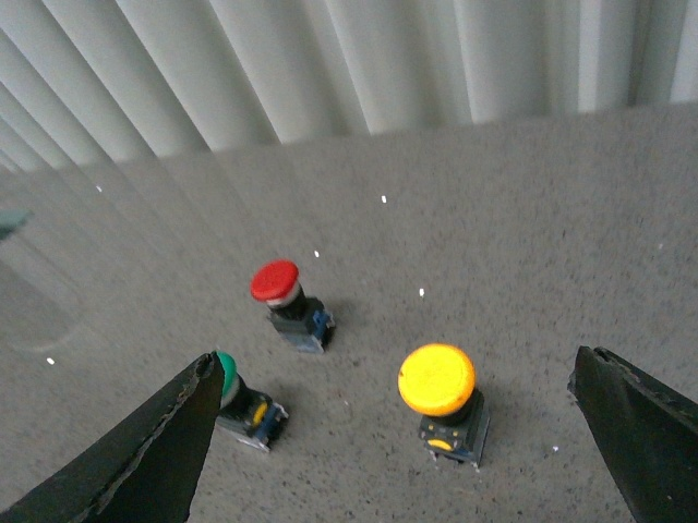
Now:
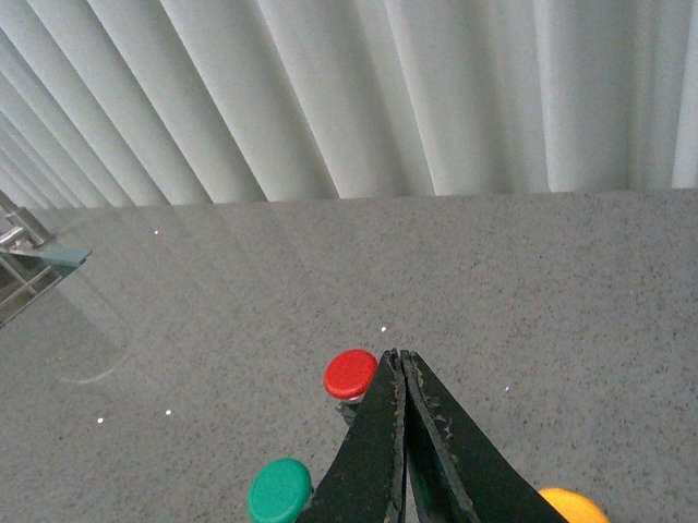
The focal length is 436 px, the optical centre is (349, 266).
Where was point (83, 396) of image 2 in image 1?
[32, 342]
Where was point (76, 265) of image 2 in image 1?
[14, 227]
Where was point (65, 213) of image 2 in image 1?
[2, 178]
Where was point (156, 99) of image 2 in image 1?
[83, 46]
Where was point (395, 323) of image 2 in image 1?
[327, 247]
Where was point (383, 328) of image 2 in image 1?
[316, 253]
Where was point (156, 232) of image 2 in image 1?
[99, 189]
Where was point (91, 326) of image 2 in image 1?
[36, 280]
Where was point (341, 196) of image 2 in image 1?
[282, 140]
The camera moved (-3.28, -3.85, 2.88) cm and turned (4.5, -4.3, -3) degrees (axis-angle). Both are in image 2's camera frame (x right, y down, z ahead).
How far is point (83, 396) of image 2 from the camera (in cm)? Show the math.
In image 1: (32, 342)
Lens distortion: small
Corrected for the turn = (32, 342) rotated by (-4.5, 4.3, 3) degrees = (71, 358)
Parallax in y = 358 - 396 = -38 px
Pixels from centre = 358 - 266 = 92 px
Depth = (focal length · move down - pixels from centre · move ahead) / parallax = (436 · (-3.85) - 92 · 2.88) / (-38) = (-1678.6 - 264.96) / (-38) = -1943.56 / (-38) = 51.1 cm
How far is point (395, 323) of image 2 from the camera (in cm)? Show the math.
In image 1: (327, 247)
Lens distortion: small
Corrected for the turn = (327, 247) rotated by (-4.5, 4.3, 3) degrees = (360, 281)
Parallax in y = 281 - 323 = -42 px
Pixels from centre = 281 - 266 = 15 px
Depth = (focal length · move down - pixels from centre · move ahead) / parallax = (436 · (-3.85) - 15 · 2.88) / (-42) = (-1678.6 - 43.2) / (-42) = -1721.8 / (-42) = 41.0 cm
